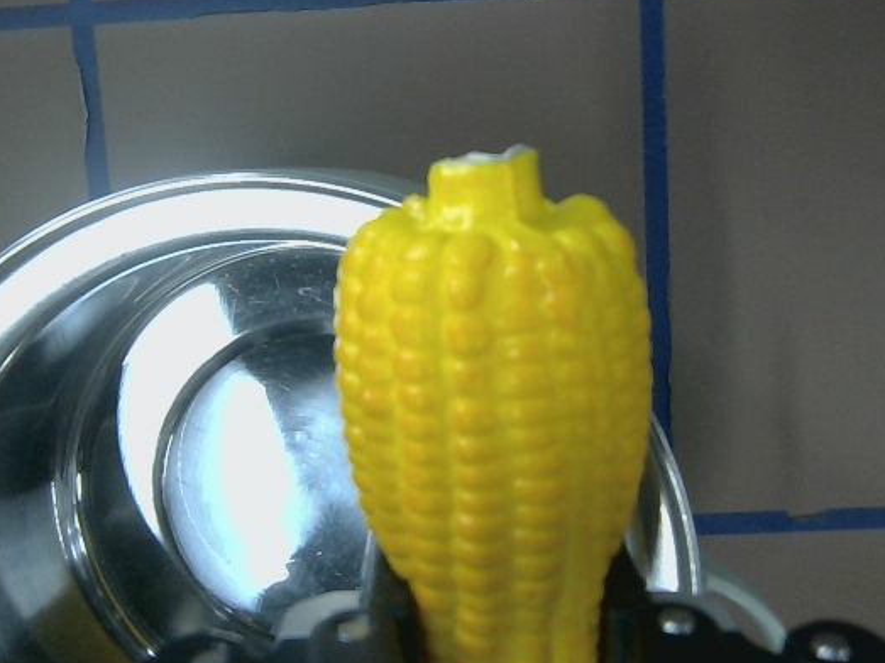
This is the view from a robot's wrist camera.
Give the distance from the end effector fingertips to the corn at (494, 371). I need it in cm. 6.2 centimetres
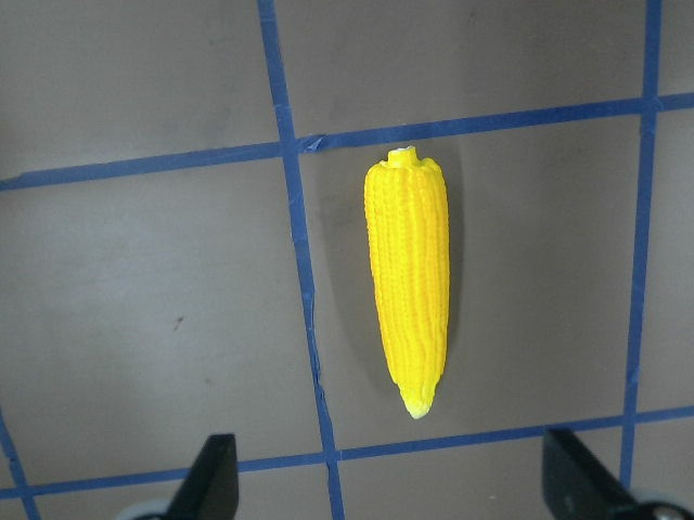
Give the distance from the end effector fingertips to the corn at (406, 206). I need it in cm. 16.2 centimetres
